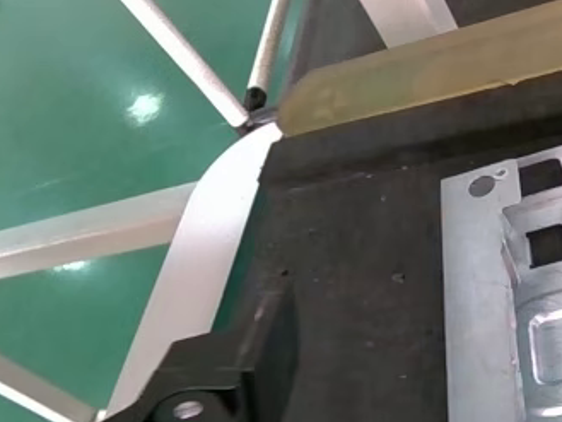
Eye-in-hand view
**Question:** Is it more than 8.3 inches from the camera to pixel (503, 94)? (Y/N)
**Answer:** Y

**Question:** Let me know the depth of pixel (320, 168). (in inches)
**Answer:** 12.0 inches

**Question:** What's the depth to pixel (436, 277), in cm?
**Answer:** 24.2 centimeters

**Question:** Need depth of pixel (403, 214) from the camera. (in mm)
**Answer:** 268 millimeters

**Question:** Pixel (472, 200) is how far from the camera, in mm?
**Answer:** 238 millimeters

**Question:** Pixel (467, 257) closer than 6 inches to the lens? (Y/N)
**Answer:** N

